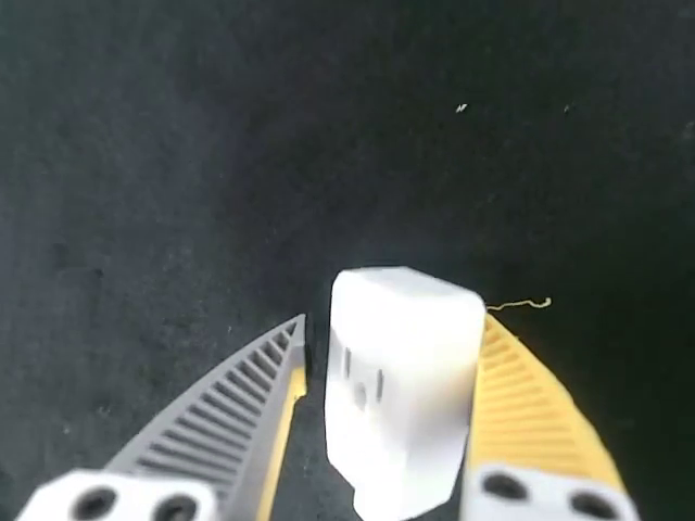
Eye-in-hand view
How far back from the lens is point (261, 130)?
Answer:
I'd say 12 cm.
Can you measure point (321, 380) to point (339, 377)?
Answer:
They're about 2 cm apart.
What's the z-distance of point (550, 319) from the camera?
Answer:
The depth is 12 cm.
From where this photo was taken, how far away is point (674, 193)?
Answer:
11 cm.
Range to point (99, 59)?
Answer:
Looks like 12 cm.
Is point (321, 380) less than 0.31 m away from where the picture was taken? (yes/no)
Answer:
yes
